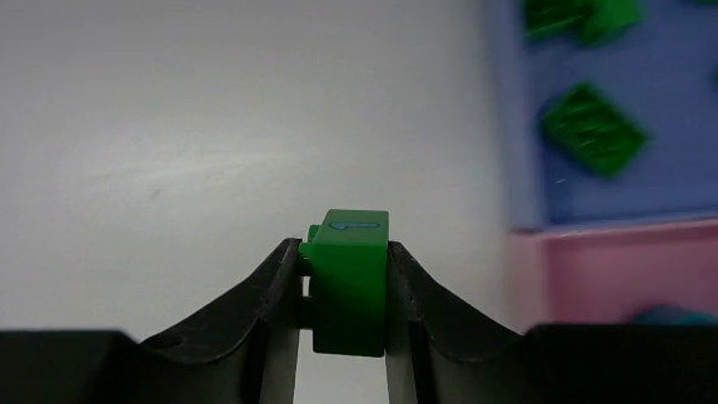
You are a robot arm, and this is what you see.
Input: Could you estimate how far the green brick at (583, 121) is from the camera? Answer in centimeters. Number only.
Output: 26.5
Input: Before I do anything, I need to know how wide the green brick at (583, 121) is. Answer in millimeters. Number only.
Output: 33
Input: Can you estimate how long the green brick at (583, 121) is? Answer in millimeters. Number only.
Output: 50
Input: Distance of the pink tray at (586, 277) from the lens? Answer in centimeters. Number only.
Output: 27.5
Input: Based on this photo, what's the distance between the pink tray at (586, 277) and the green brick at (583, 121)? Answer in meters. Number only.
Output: 0.087
